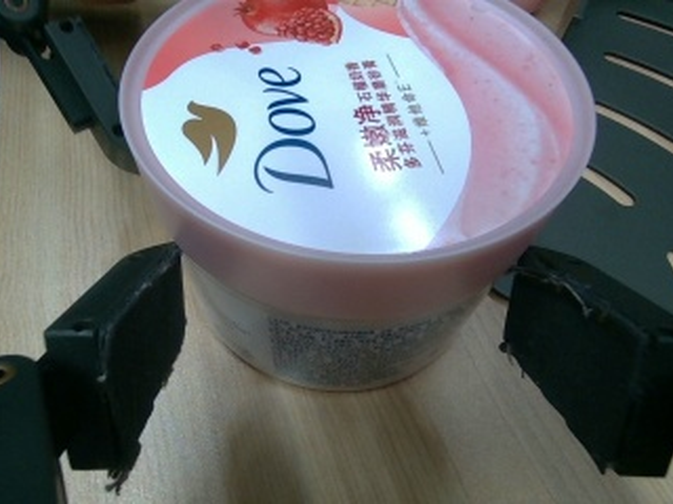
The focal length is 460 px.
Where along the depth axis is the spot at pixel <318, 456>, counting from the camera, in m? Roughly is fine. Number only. 0.12
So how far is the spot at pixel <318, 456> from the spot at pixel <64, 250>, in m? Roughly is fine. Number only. 0.11
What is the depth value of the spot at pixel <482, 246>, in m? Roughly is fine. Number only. 0.07
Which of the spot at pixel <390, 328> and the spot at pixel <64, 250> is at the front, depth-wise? spot at pixel <390, 328>
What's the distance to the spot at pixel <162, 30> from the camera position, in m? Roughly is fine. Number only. 0.08
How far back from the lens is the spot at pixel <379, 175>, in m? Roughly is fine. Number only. 0.07
